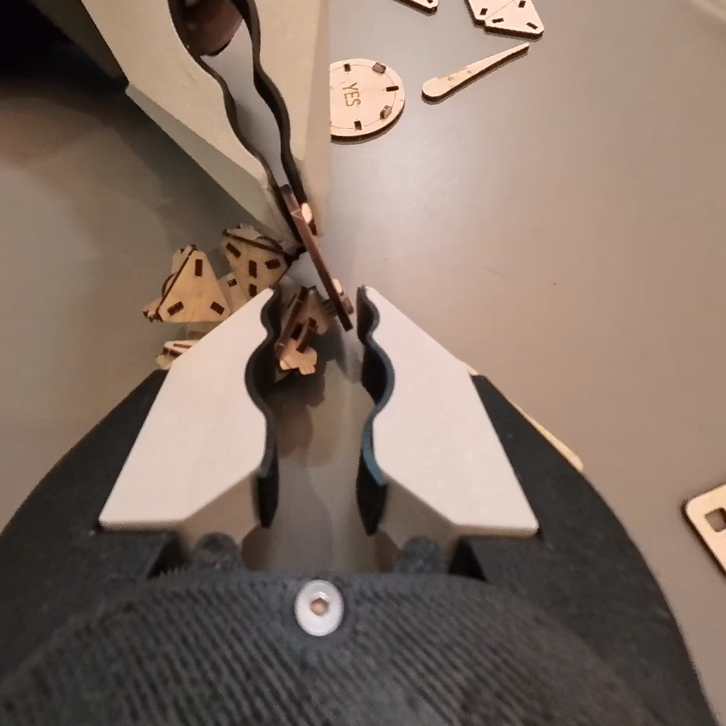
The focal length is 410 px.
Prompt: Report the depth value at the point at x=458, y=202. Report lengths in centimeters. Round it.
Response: 18 cm

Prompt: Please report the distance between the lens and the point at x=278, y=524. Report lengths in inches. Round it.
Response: 6 in

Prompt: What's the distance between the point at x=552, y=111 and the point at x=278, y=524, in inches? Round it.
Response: 9 in

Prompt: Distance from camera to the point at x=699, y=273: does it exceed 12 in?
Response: no

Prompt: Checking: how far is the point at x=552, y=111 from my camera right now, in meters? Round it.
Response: 0.19 m

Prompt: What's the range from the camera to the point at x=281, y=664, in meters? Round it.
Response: 0.05 m

